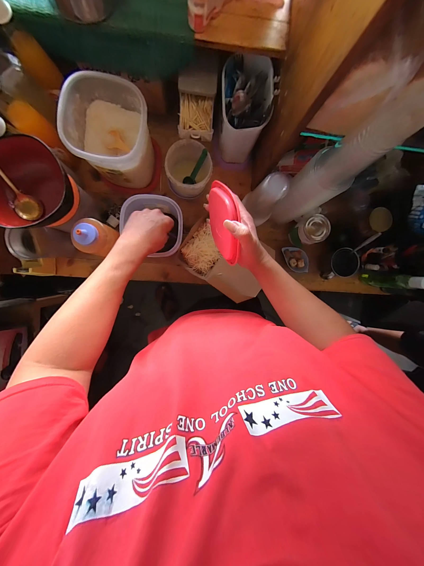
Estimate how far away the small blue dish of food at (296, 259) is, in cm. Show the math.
Edges: (284, 259), (308, 259)
Real span parallel to the image plane: about 7.4 cm
Apparent span = 308 - 284 = 24 px
Focal length: about 210 px
Distance = focal length * real span / apparent span = 210 * 7.4 / 24 = 64.8 cm
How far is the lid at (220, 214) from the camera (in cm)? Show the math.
Edges: (219, 181), (231, 265)
Real span parallel to the image plane: about 15.2 cm
Apparent span = sqrt((231 - 219)^2 + (265 - 181)^2) = 85 px
Distance = focal length * real span / apparent span = 210 * 15.2 / 85 = 37.6 cm
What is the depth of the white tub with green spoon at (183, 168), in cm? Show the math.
Edges: (188, 138), (188, 199)
Real span parallel to the image plane: about 17.0 cm
Apparent span = 199 - 138 = 61 px
Distance = focal length * real span / apparent span = 210 * 17.0 / 61 = 58.5 cm
